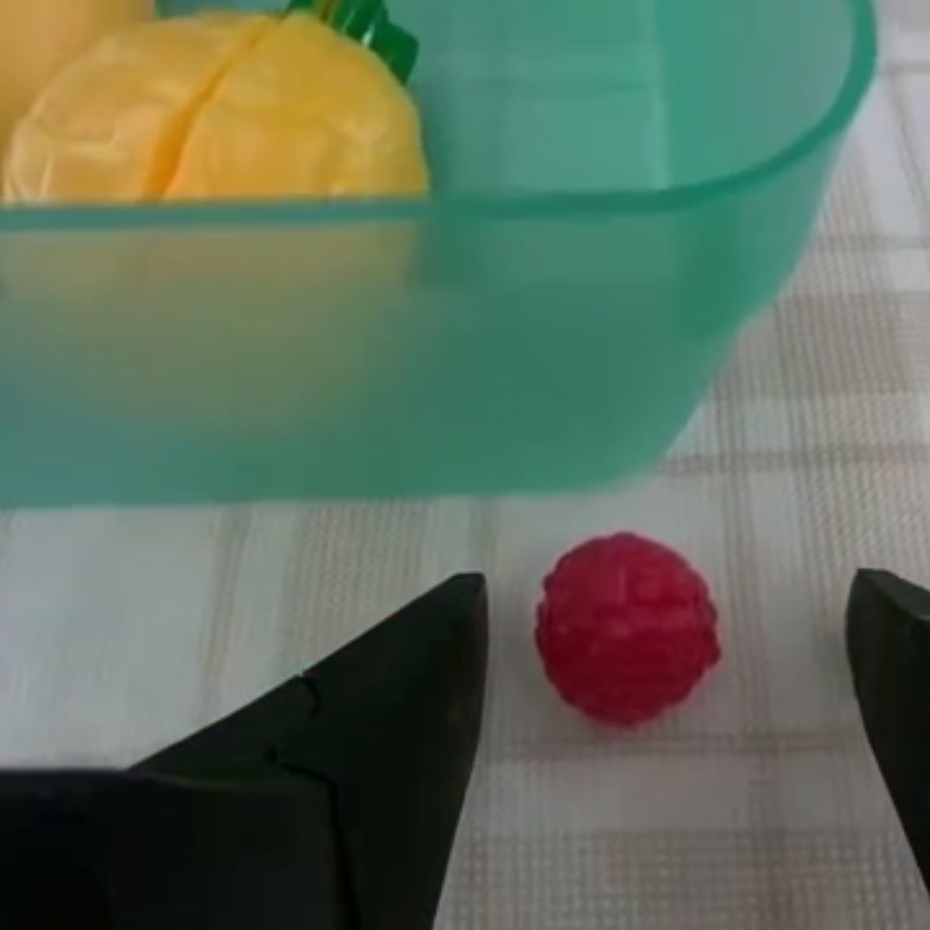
L/R offset to the red raspberry: left 0.4 cm
